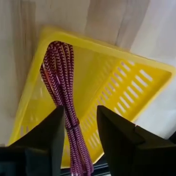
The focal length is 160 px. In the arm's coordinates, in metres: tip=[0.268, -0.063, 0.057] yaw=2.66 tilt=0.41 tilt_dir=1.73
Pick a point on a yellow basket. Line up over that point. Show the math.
Yellow basket: pixel (123, 77)
Where the gripper would land: (76, 95)
Offset right in the picture ≈ 0.060 m
Offset up in the picture ≈ -0.013 m, ignoring height (the point only appears above the landing spot because of the viewpoint)
Picture right, in the arm's axes = (cos(yaw), sin(yaw)) = (cos(2.66), sin(2.66)) = (-0.886, 0.463)
Picture up, in the arm's axes = (-sin(yaw), cos(yaw)) = (-0.463, -0.886)
Move = offset right × picture right + offset up × picture up = 0.060 × (-0.886, 0.463) + (-0.013) × (-0.463, -0.886) = (-0.047, 0.039) m
Goal = tip + move = (0.268, -0.063) + (-0.047, 0.039) = (0.221, -0.024) m
Length of the move = √((-0.047)² + 0.039²) = 0.061 m
Lined up before the move (within 0.02 m)? 0.061 ≥ 0.02, so no
